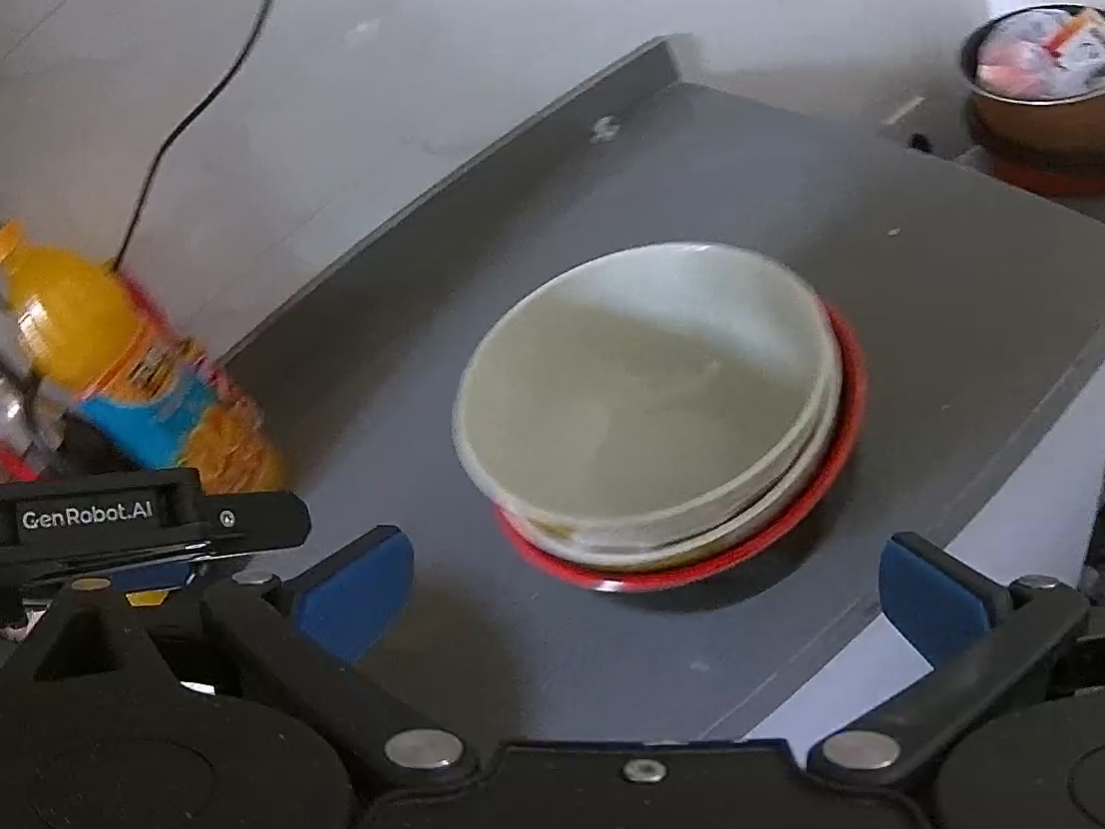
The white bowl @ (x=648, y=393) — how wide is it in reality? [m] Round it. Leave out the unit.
0.14
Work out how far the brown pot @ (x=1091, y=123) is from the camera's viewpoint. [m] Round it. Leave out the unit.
0.66
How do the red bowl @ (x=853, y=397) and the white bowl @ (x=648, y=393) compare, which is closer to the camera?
red bowl
